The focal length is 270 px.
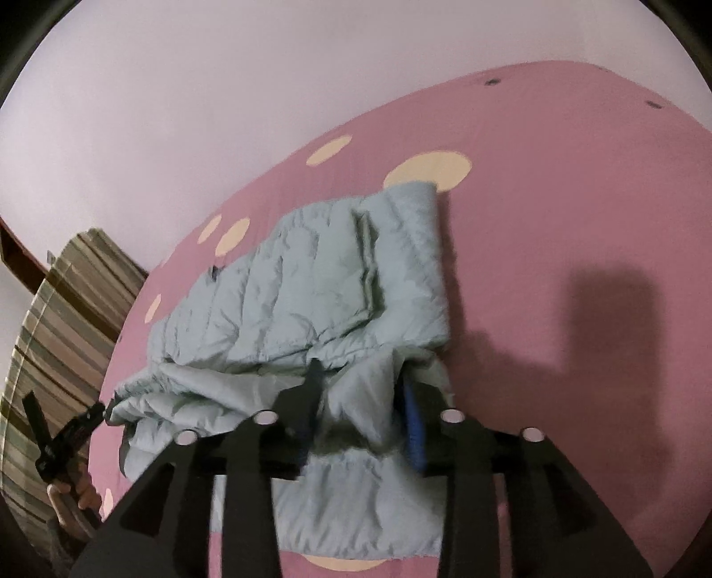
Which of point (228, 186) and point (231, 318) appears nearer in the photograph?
point (231, 318)

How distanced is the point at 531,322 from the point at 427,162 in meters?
0.238

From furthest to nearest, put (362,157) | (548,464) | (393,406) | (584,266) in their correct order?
(362,157)
(584,266)
(393,406)
(548,464)

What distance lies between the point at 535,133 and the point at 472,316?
26.7 cm

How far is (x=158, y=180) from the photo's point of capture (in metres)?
0.670

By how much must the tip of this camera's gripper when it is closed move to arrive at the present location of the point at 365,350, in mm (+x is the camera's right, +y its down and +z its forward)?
(1, -6, 38)

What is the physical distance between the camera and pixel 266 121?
1.912 feet

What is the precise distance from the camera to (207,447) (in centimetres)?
6.3

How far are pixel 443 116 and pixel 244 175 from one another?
0.614 meters

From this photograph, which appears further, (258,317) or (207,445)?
(258,317)

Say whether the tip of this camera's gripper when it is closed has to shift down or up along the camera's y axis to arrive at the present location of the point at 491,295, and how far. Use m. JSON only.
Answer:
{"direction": "up", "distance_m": 0.041}

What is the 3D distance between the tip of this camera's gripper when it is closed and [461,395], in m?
0.064

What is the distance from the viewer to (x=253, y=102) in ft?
1.746

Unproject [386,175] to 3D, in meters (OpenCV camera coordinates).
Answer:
(0.031, -0.161, 0.322)

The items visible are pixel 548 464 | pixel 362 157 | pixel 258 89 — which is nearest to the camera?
pixel 548 464

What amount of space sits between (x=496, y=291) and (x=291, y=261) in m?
0.175

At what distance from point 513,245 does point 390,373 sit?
15.0cm

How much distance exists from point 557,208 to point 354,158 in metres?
0.323

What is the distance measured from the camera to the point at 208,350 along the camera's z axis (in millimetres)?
252

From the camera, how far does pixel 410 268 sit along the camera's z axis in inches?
7.29

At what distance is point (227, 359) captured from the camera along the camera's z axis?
22.6 cm

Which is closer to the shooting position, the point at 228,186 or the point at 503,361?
the point at 503,361

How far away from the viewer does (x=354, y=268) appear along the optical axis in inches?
8.10

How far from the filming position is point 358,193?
1.087ft

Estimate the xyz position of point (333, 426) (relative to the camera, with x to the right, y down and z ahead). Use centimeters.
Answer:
(-1.1, 4.7, 9.5)

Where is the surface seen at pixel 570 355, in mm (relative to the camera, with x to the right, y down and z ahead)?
(124, 32, 126)

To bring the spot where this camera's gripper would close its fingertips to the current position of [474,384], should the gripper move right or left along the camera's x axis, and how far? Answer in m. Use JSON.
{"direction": "right", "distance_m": 0.066}
